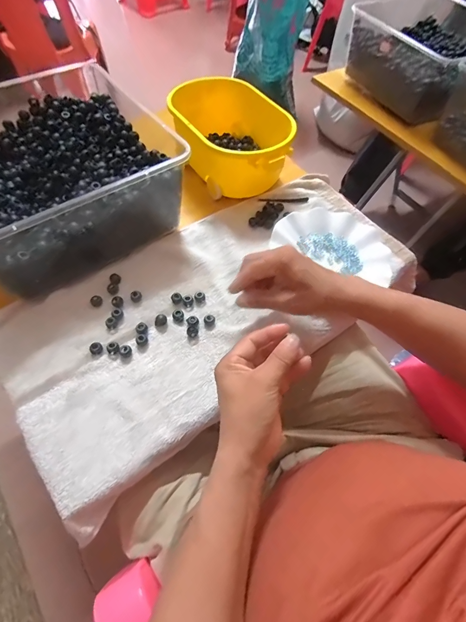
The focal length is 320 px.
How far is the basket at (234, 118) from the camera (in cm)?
57.3
